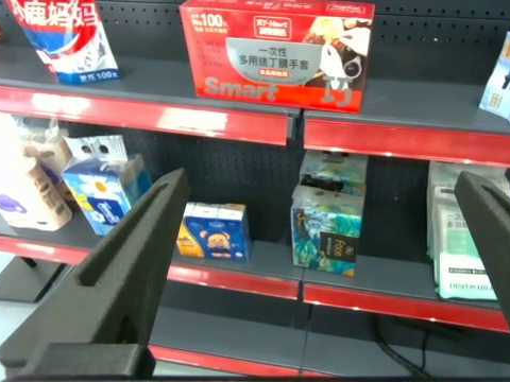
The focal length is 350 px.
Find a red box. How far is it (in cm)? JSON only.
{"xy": [276, 53], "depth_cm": 44.1}
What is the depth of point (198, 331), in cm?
100.4
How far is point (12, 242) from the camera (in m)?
0.81
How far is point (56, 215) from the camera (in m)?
0.80
